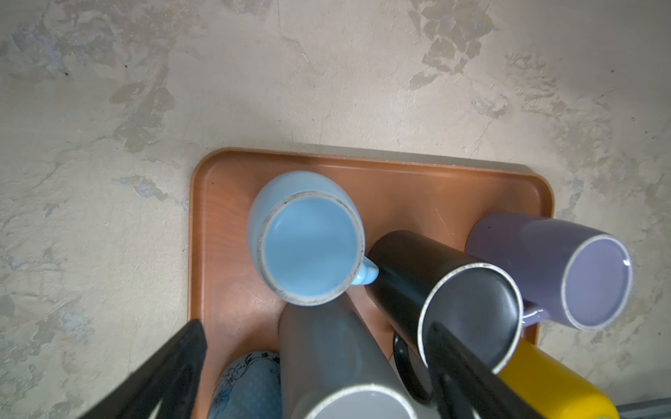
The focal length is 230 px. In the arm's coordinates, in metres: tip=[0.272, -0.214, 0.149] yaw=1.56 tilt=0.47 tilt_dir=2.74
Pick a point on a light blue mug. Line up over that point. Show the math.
Light blue mug: at (306, 240)
Where the gripper would land: (308, 302)
Offset right in the image ≈ -0.001 m
Offset up in the image ≈ 0.031 m
Image right, in the arm's axes = (cos(yaw), sin(yaw)) = (cos(1.56), sin(1.56)) = (0.011, 1.000)
Image up, in the arm's axes = (-sin(yaw), cos(yaw)) = (-1.000, 0.011)
Move = offset right · image right + offset up · image up = -0.001 · (0.011, 1.000) + 0.031 · (-1.000, 0.011) = (-0.031, -0.001) m
New position = tip + move = (0.272, -0.214) + (-0.031, -0.001) = (0.241, -0.215) m
Distance to move = √((-0.031)² + (-0.001)²) = 0.031 m
Lined up before moving (within 0.02 m)? 0.031 ≥ 0.02, so no
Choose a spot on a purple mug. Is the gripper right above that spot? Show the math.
Purple mug: at (567, 264)
Where the gripper would land: (308, 302)
Offset right in the image ≈ 0.199 m
Offset up in the image ≈ 0.004 m
Image right, in the arm's axes = (cos(yaw), sin(yaw)) = (cos(1.56), sin(1.56)) = (0.011, 1.000)
Image up, in the arm's axes = (-sin(yaw), cos(yaw)) = (-1.000, 0.011)
Move = offset right · image right + offset up · image up = 0.199 · (0.011, 1.000) + 0.004 · (-1.000, 0.011) = (-0.002, 0.199) m
New position = tip + move = (0.272, -0.214) + (-0.002, 0.199) = (0.270, -0.015) m
Distance to move = √((-0.002)² + 0.199²) = 0.199 m
Lined up (within 0.02 m)? 0.199 ≥ 0.02, so no
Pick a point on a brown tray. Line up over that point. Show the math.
Brown tray: at (432, 199)
Where the gripper would land: (308, 302)
Offset right in the image ≈ 0.146 m
Offset up in the image ≈ 0.048 m
Image right, in the arm's axes = (cos(yaw), sin(yaw)) = (cos(1.56), sin(1.56)) = (0.011, 1.000)
Image up, in the arm's axes = (-sin(yaw), cos(yaw)) = (-1.000, 0.011)
Move = offset right · image right + offset up · image up = 0.146 · (0.011, 1.000) + 0.048 · (-1.000, 0.011) = (-0.046, 0.147) m
New position = tip + move = (0.272, -0.214) + (-0.046, 0.147) = (0.226, -0.067) m
Distance to move = √((-0.046)² + 0.147²) = 0.154 m
Lined up before moving (within 0.02 m)? 0.154 ≥ 0.02, so no
